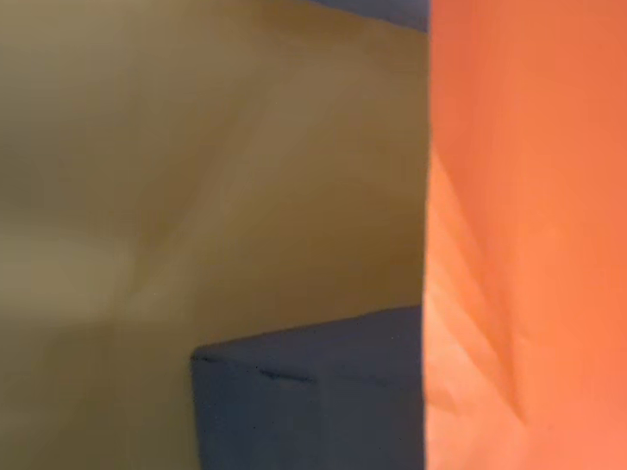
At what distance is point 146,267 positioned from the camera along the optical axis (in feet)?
0.399

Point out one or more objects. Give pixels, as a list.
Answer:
- gift box [290, 450]

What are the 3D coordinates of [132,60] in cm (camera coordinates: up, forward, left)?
(3.0, 12.3, 3.2)

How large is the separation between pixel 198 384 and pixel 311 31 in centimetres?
8.1

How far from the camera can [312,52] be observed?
0.480ft

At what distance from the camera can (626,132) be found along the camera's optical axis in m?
0.102

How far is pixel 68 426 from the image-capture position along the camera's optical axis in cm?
11.4

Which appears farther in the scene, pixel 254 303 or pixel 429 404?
pixel 254 303

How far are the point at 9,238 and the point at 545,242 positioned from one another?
0.089 meters

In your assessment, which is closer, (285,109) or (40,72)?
(40,72)

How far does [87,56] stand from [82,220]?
0.028 metres

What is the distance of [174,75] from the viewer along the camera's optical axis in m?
0.128

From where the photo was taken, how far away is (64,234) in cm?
11.5

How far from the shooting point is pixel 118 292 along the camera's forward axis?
11.9cm

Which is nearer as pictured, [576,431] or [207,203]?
[576,431]

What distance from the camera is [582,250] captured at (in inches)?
3.62

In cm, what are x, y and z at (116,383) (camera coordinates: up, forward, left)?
(-2.7, 11.8, 3.6)

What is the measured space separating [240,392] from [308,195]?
0.167 feet
